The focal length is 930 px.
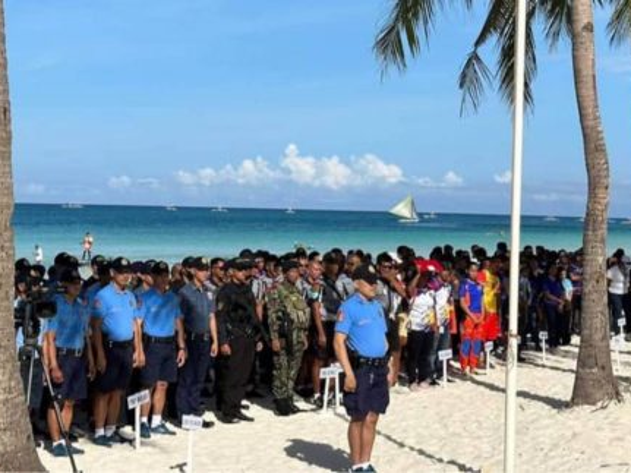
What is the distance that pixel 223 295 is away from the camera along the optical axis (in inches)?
418

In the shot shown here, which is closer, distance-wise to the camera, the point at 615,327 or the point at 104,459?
the point at 104,459

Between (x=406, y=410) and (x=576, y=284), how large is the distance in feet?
24.3

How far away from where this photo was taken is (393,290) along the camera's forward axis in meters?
12.1

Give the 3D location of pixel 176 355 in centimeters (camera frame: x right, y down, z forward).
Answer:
(-150, 128, 1003)

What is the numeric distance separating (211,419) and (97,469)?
234 centimetres

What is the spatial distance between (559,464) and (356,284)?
8.49ft

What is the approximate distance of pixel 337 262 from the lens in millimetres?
12192

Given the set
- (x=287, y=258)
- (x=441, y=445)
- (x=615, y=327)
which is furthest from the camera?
(x=615, y=327)

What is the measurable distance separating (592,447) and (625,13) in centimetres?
495

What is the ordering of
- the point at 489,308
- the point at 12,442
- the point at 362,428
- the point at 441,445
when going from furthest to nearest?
1. the point at 489,308
2. the point at 441,445
3. the point at 362,428
4. the point at 12,442

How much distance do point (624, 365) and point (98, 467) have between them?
9.10 m

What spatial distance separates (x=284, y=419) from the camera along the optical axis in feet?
35.7

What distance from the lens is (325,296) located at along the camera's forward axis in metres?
11.7

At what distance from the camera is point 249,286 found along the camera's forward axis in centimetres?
1084

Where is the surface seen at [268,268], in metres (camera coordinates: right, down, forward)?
(-0.64, 0.44, 12.77)

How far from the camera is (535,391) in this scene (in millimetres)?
12476

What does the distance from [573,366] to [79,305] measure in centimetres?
872

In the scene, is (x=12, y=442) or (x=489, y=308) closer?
(x=12, y=442)

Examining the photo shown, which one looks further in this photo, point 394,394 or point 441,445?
point 394,394

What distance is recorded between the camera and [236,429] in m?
10.3

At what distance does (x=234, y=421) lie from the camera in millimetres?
10720

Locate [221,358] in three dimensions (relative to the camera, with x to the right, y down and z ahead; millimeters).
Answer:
(-1074, 1394, 10644)
